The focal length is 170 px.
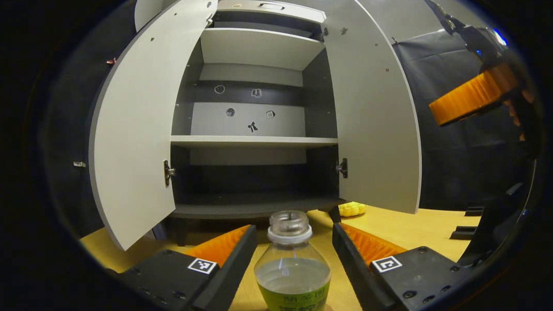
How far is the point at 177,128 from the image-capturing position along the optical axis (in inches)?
17.13

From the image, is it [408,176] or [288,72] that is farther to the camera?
[288,72]

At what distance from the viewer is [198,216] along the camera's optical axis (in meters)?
0.365

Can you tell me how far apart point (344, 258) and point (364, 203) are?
32.0cm

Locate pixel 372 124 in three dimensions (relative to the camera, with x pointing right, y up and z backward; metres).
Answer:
(0.221, 0.079, -0.332)

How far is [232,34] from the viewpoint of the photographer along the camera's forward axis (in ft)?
1.440

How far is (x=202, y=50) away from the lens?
0.514 meters

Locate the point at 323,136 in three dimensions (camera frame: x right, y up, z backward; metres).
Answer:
(0.169, 0.075, -0.572)

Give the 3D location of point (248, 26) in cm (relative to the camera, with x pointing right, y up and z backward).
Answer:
(-15.1, 65.9, -52.4)

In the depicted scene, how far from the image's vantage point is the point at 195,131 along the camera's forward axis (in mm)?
615

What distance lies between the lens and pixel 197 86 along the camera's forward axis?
60.1 cm

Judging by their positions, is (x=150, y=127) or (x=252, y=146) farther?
(x=252, y=146)

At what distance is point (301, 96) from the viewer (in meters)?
0.737

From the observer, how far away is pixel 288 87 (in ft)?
2.364

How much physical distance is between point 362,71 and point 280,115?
0.428m

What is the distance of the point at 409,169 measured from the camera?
0.789ft

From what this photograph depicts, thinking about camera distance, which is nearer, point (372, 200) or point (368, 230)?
point (372, 200)

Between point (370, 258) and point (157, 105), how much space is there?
0.393 meters

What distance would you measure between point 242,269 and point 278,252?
0.034 metres

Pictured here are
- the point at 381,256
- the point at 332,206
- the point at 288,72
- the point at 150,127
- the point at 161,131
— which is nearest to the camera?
the point at 381,256

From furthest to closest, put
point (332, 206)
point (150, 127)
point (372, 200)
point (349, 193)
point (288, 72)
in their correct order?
1. point (288, 72)
2. point (332, 206)
3. point (349, 193)
4. point (372, 200)
5. point (150, 127)

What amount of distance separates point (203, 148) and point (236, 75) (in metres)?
0.396

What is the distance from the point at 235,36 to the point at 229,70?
21.1 centimetres
